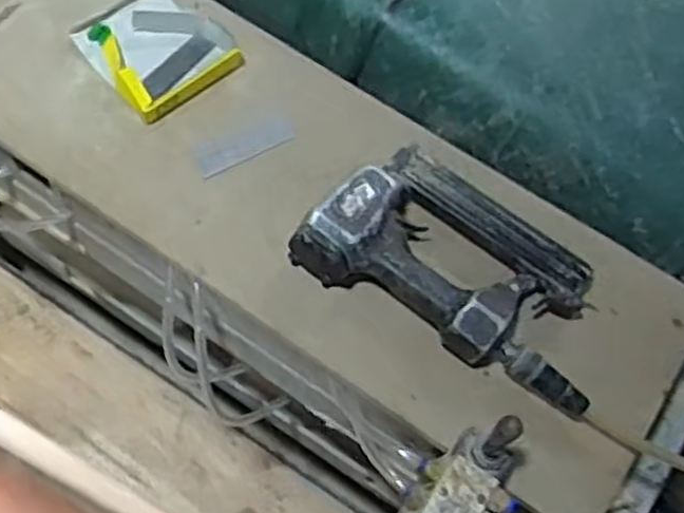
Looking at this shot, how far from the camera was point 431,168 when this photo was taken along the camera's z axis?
0.796 m

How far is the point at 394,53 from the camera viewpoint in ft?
3.372

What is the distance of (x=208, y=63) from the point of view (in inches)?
32.63

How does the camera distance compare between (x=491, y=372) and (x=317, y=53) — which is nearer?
(x=491, y=372)

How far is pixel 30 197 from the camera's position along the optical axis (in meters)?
0.869

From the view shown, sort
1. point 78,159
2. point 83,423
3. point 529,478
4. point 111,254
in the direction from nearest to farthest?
1. point 529,478
2. point 78,159
3. point 111,254
4. point 83,423

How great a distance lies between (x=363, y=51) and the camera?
103.7 cm

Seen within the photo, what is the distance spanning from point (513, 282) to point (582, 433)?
0.465ft

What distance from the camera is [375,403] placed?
2.354 ft

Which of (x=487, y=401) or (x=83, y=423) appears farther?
(x=83, y=423)

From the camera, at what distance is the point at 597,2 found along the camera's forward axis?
40.63 inches

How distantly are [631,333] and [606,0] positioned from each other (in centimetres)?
45.3

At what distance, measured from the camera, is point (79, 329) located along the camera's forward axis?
1126 mm

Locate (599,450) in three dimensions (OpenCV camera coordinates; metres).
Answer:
(0.216, 0.166, 0.719)

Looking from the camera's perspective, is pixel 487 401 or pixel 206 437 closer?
pixel 487 401

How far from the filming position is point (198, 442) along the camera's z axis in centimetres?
107.8

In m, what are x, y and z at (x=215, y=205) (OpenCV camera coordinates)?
(-0.121, -0.049, 0.769)

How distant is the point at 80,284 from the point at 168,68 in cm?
43.4

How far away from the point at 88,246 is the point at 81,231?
0.087 feet

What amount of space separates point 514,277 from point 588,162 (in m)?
0.300

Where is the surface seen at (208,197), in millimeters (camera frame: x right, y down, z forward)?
(-129, -57, 776)

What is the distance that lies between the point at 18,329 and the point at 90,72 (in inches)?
18.38

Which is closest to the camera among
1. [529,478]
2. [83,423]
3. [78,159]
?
[529,478]
